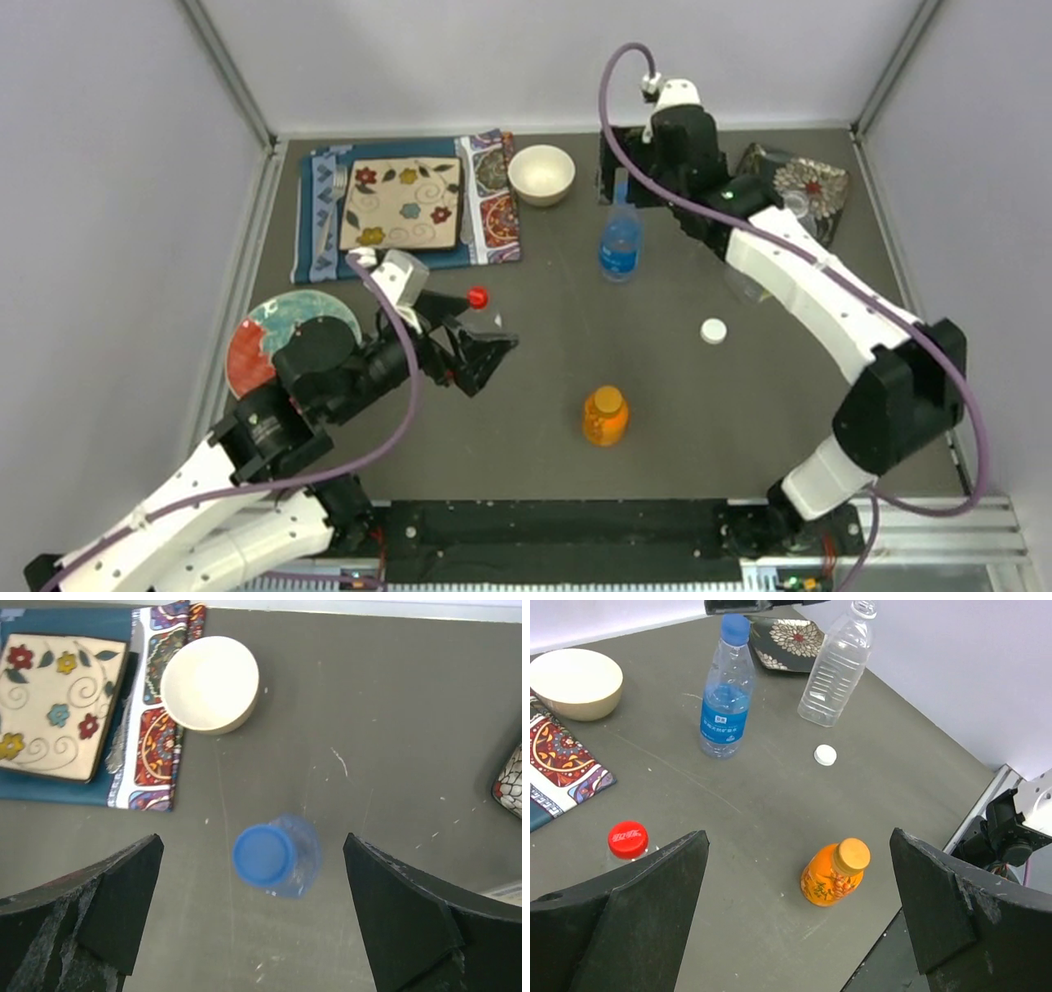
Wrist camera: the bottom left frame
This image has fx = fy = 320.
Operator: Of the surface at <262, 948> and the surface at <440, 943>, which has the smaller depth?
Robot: The surface at <440, 943>.
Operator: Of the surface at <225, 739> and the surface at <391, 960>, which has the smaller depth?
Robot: The surface at <391, 960>.
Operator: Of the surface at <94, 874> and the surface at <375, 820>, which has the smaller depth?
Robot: The surface at <94, 874>.
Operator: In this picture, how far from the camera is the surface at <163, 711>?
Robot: About 42.6 centimeters.
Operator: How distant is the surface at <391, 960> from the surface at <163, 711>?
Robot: About 40.4 centimeters.
